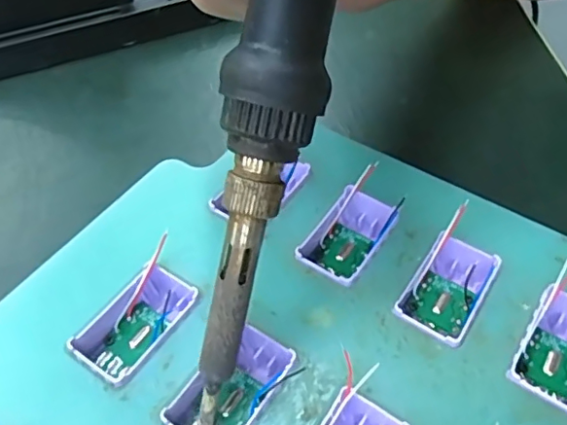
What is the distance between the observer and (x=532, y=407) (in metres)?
0.129

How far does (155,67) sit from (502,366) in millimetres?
207

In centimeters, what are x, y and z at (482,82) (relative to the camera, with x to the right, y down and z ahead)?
(9.2, -6.0, 24.9)

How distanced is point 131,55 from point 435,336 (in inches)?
8.06

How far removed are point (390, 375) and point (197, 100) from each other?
0.159 m

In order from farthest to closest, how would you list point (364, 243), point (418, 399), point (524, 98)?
1. point (524, 98)
2. point (364, 243)
3. point (418, 399)

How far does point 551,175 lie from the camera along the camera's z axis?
8.34 inches

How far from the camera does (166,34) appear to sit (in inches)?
10.95

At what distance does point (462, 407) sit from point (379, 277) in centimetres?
4.0

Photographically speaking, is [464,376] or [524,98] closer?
[464,376]

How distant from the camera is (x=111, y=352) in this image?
0.151 meters

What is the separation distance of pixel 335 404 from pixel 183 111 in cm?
15.5

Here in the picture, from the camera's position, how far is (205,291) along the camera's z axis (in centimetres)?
15.1

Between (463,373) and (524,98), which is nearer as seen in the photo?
(463,373)

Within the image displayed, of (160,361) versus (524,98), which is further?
(524,98)

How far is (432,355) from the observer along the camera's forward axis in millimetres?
138

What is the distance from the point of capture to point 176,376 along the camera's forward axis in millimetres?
137

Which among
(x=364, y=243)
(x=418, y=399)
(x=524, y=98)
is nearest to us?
(x=418, y=399)

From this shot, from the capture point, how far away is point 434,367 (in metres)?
0.136

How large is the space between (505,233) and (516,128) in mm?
92

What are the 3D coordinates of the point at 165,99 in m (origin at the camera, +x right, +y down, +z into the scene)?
(-0.053, -0.051, 0.251)

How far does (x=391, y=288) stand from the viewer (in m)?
0.150

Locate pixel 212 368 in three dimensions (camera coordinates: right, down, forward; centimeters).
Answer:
(-1.6, 3.6, 12.7)
